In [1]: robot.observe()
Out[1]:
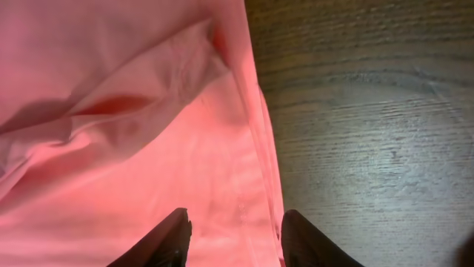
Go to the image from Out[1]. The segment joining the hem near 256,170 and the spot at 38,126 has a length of 136 mm.
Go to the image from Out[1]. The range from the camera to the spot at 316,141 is 132 mm.
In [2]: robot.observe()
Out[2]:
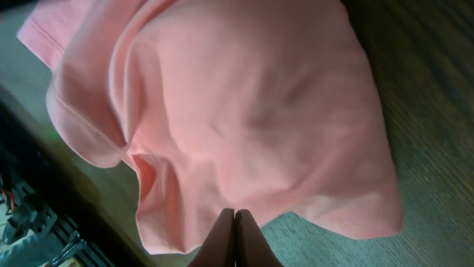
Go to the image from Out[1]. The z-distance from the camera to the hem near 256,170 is 143 mm.
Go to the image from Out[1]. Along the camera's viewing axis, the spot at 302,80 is 119 mm out.
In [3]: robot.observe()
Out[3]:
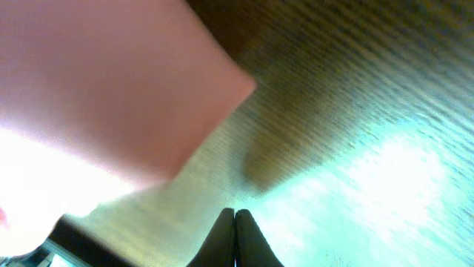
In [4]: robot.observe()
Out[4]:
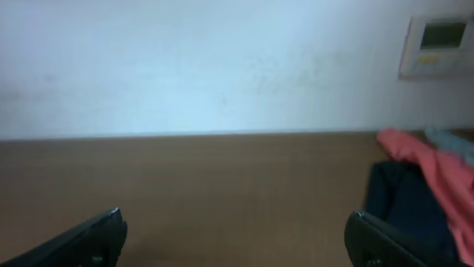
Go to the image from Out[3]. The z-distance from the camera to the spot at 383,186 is 69 mm.
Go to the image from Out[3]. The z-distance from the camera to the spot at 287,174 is 81 mm.
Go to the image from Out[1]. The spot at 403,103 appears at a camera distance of 117 mm.
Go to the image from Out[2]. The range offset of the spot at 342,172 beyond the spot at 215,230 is 47 mm.
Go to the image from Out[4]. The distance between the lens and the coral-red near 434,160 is 388 mm.
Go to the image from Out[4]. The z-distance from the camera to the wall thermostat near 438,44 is 529 mm.
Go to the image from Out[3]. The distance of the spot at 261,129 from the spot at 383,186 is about 39 mm.
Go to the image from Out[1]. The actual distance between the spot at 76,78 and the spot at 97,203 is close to 91 mm.
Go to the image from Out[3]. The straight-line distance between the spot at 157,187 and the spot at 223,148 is 57 mm.
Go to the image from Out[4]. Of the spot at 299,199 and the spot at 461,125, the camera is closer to the spot at 299,199.
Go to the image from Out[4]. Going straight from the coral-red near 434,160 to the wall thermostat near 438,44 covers 306 mm.
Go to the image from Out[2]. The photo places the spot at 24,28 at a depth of 211 mm.
